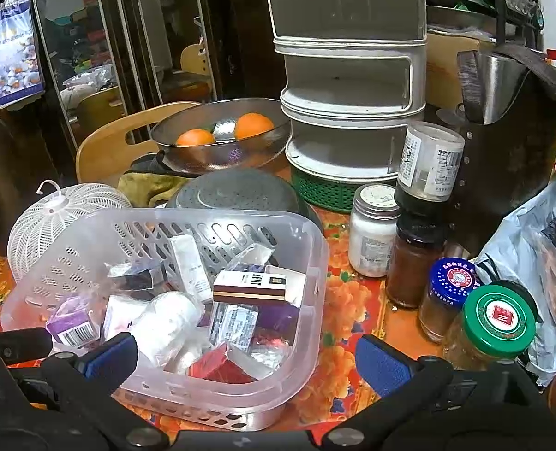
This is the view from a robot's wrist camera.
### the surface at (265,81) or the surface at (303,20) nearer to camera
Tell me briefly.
The surface at (303,20) sits closer.

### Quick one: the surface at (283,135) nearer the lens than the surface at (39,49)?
Yep

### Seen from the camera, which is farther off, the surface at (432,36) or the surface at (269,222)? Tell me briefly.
The surface at (432,36) is more distant.

